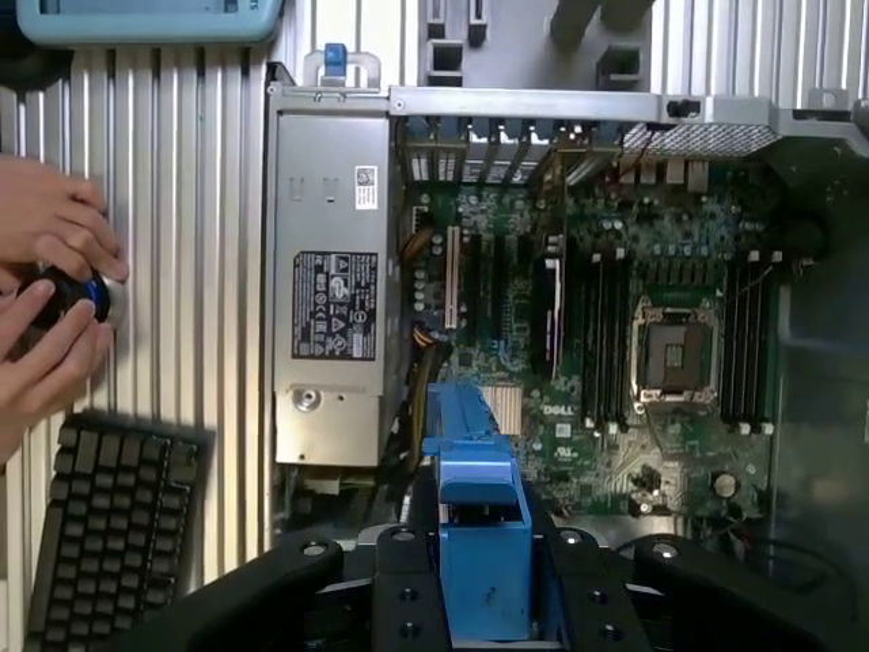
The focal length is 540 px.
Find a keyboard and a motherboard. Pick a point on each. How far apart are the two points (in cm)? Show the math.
Keyboard: pixel (128, 482), depth ≈ 45.9 cm
Motherboard: pixel (604, 306), depth ≈ 46.1 cm
Difference in the image plane ≈ 44.0 cm
Depth difference = 46.1 − 45.9 = 0.2 cm
Straight-line distance = √(difference in the image plane² + depth difference²) = √(44.0² + 0.2²) = 44.0 cm
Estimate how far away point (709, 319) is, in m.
0.466
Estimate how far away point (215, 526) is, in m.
0.499
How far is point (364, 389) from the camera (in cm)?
32.4
